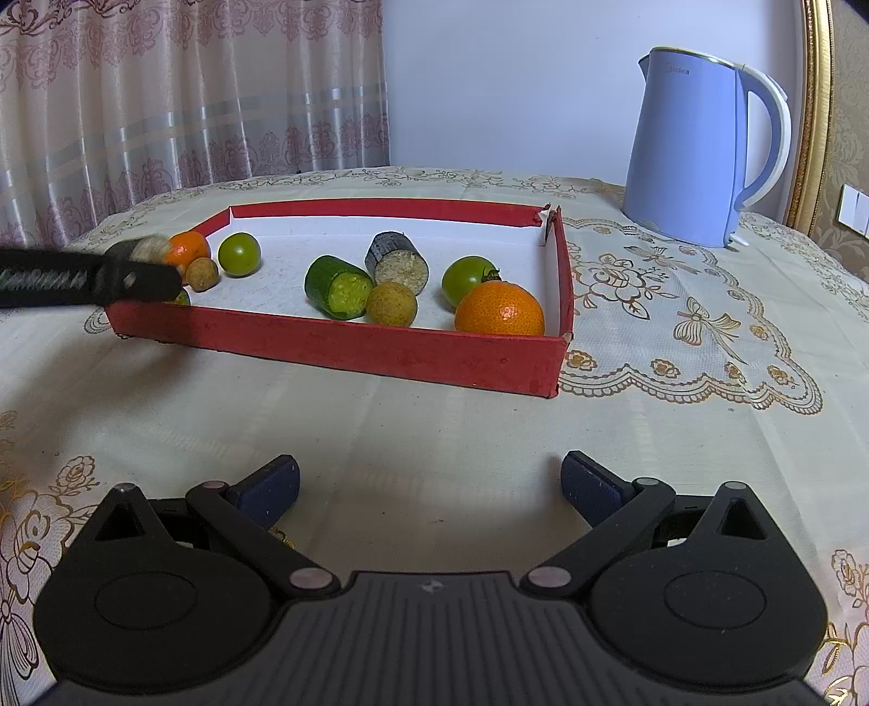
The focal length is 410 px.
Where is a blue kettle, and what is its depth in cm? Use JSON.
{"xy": [686, 189], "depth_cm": 36.1}
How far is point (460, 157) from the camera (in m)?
1.145
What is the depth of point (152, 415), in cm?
17.9
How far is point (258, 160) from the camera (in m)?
0.930
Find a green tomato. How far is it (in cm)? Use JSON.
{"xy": [239, 253], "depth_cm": 28.0}
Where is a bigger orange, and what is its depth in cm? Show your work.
Location: (493, 307)
Endpoints: (458, 305), (541, 308)
Span in the image = sqrt((541 - 458)^2 + (308 - 305)^2) = 83 px
True span ≈ 4.0 cm
Depth = focal length * true span / span in the image = 410 * 4.0 / 83 = 19.8 cm
